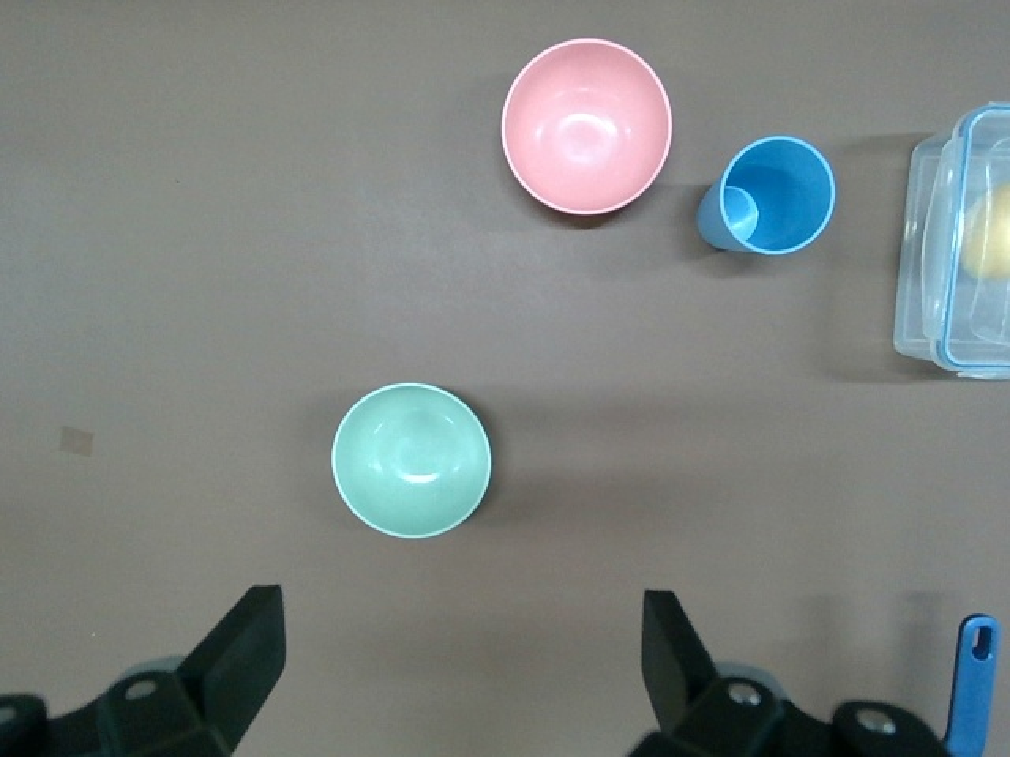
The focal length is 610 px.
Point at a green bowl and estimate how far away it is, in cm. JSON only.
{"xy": [412, 450], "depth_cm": 56.4}
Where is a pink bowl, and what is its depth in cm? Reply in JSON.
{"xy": [587, 122], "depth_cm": 52.0}
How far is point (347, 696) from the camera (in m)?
0.60
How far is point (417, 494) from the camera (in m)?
0.56
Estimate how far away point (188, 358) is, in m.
0.56
